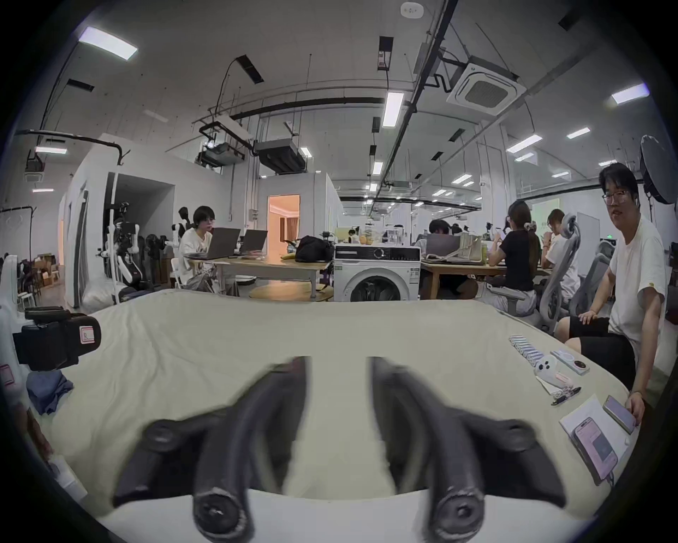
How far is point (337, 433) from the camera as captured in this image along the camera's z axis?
25.2cm

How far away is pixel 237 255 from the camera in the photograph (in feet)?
4.595

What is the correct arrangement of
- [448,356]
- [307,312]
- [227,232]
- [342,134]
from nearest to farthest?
[448,356]
[307,312]
[227,232]
[342,134]

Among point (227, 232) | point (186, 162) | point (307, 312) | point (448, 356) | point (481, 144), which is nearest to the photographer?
point (448, 356)

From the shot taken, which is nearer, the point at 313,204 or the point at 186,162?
the point at 186,162

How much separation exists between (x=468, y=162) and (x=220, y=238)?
8106 mm

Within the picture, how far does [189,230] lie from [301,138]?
6.589 m

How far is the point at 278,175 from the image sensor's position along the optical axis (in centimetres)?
584.5

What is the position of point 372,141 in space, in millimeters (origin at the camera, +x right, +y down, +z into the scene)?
(1291, -4982, 6619)

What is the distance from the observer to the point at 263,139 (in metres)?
5.227

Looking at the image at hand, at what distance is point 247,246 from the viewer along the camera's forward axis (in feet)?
4.824

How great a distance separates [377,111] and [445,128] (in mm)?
2513

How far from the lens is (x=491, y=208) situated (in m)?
4.813

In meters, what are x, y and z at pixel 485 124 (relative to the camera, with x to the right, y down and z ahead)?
(4.631, -4.658, 4.070)

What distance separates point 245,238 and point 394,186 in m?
7.656

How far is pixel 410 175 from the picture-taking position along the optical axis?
7.643 metres

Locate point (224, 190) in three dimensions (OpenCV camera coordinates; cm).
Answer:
(-353.7, -250.6, 521.2)

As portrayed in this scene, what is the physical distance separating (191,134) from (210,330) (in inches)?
255.76

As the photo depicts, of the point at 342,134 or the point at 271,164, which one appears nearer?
the point at 271,164

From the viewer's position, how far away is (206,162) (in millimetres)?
4488

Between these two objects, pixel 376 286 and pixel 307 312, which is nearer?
pixel 307 312

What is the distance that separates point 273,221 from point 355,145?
4.391 meters

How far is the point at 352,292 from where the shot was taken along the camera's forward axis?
1350 millimetres
